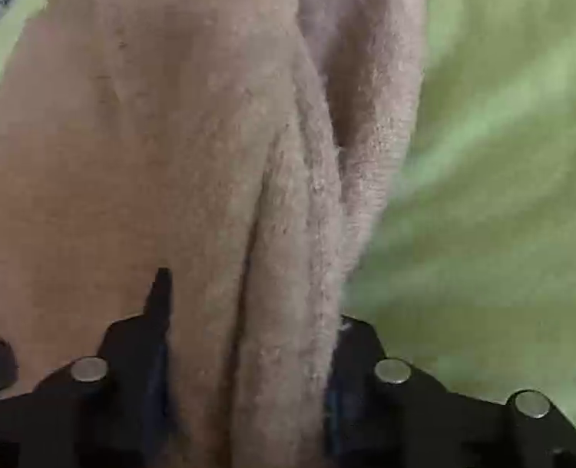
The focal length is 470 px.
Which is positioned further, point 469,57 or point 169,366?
point 469,57

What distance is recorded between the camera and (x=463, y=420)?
0.08 metres

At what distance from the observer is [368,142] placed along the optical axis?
0.348 ft

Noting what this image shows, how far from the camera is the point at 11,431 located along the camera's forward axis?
66mm

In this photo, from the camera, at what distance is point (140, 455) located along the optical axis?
0.07 m

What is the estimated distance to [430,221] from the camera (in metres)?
0.12

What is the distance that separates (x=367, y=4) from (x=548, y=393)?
0.339 ft

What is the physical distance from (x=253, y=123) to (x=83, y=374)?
0.192 ft

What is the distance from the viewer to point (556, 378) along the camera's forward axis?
9.1cm

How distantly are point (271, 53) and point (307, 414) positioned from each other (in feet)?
0.24

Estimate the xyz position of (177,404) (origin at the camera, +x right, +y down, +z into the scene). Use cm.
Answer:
(-2.0, 3.4, 8.6)

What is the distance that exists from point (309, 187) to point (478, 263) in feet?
0.16

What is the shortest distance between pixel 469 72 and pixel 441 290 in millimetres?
59

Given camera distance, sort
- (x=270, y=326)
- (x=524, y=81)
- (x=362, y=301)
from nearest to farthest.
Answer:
(x=270, y=326) → (x=524, y=81) → (x=362, y=301)

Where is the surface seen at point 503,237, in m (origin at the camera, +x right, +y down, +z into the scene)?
(0.053, 0.002, 0.107)

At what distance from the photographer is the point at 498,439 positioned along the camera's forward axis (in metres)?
0.07

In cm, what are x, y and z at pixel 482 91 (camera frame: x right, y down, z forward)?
(5.3, -3.6, 11.6)

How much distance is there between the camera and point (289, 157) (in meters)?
0.09

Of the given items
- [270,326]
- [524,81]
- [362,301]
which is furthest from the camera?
[362,301]

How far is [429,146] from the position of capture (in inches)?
5.01

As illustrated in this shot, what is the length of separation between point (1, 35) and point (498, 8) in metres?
0.43

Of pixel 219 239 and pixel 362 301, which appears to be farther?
pixel 362 301
